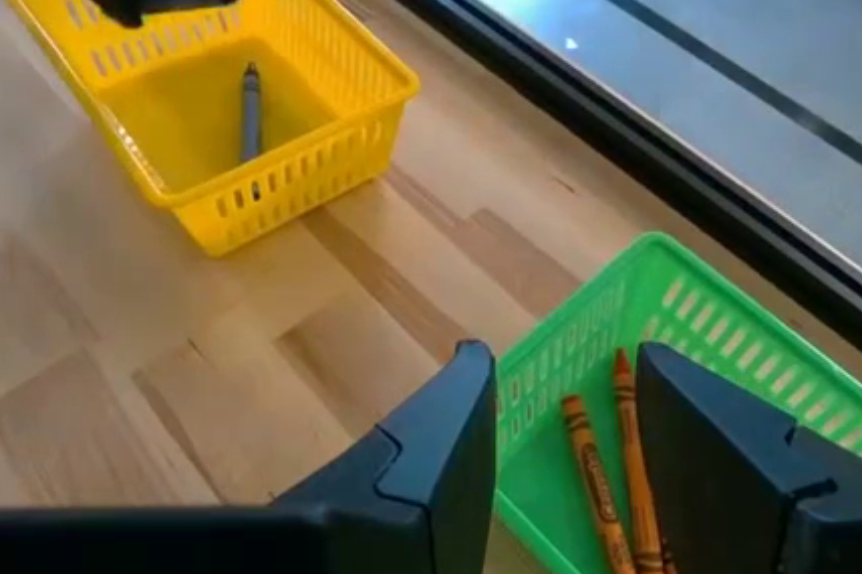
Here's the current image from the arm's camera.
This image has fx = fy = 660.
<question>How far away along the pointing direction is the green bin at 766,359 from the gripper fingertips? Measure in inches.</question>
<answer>4.2 inches</answer>
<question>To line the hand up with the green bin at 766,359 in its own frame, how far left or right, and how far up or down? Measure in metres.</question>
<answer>right by 0.078 metres, down by 0.059 metres</answer>
